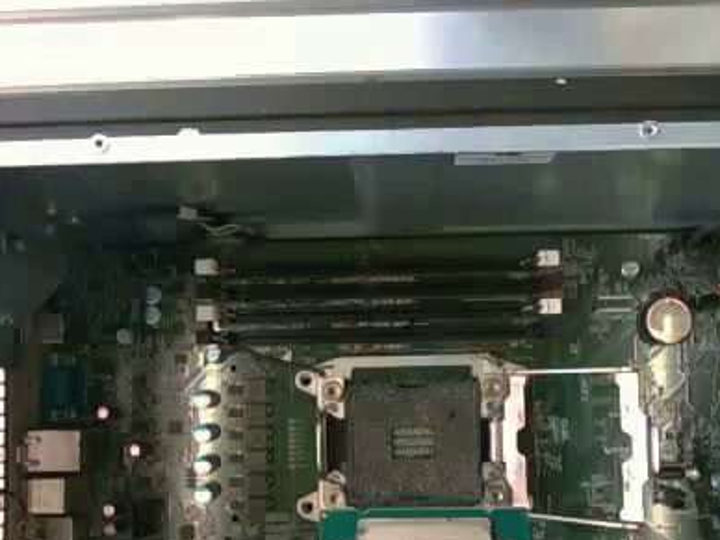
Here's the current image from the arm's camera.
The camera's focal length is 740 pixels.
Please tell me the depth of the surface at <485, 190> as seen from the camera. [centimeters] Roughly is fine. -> 27 centimeters.
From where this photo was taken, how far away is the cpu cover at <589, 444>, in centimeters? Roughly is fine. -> 32 centimeters.
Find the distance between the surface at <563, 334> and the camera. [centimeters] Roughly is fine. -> 32 centimeters.
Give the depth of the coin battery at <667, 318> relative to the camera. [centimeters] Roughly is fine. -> 32 centimeters.
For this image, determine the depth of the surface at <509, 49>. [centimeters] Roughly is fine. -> 37 centimeters.
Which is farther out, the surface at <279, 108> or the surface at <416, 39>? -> The surface at <416, 39>.
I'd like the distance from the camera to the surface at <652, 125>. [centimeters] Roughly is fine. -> 18 centimeters.
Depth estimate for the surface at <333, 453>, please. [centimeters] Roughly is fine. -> 32 centimeters.
